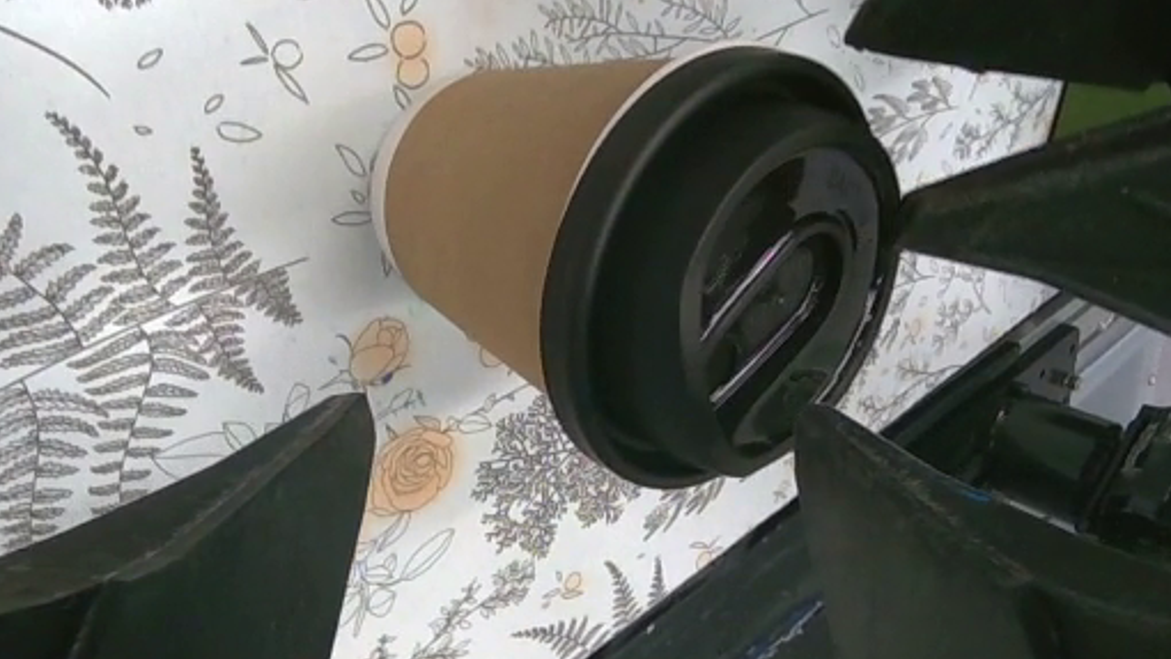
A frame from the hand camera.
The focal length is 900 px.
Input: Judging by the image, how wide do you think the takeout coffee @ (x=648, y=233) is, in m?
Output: about 0.103 metres
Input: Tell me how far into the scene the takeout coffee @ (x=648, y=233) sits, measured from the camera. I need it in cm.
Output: about 14.7 centimetres
